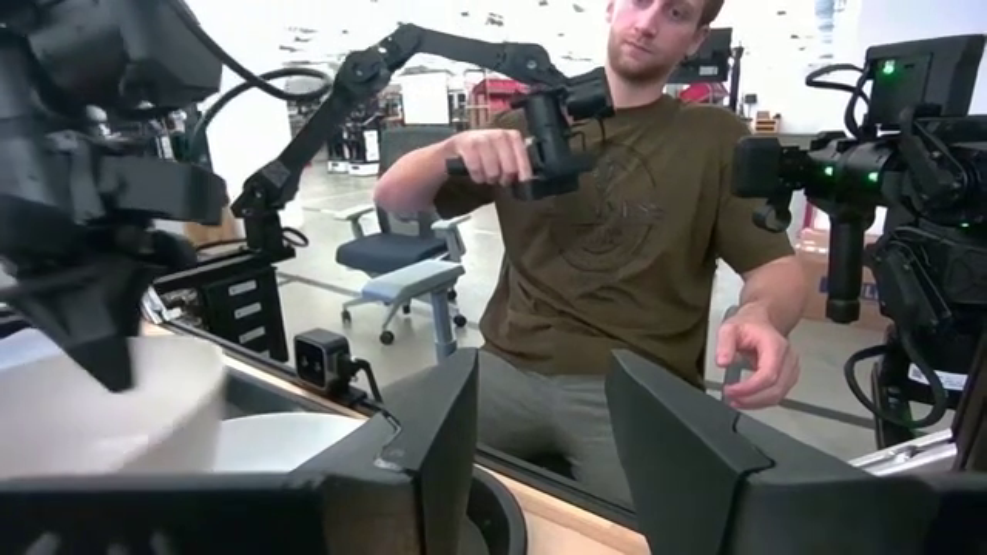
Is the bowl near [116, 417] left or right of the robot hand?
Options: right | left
left
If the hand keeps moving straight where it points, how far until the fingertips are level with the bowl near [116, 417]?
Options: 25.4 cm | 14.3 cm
14.3 cm
